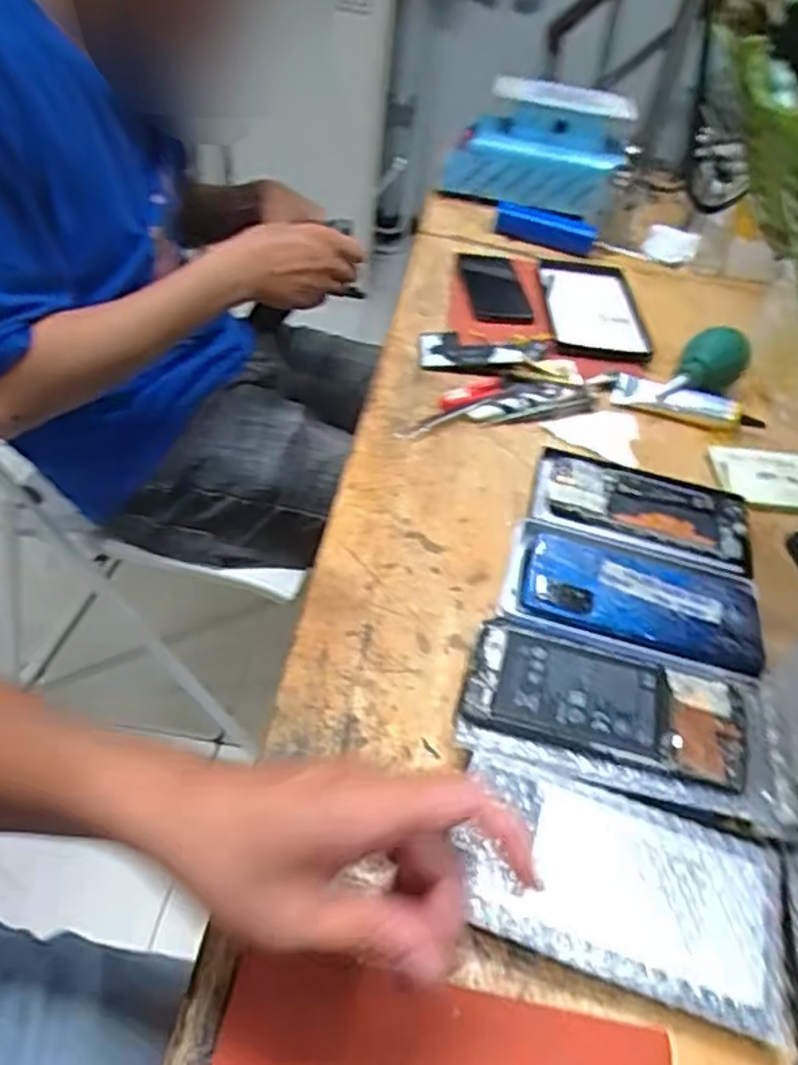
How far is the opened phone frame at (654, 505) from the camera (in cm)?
61.1
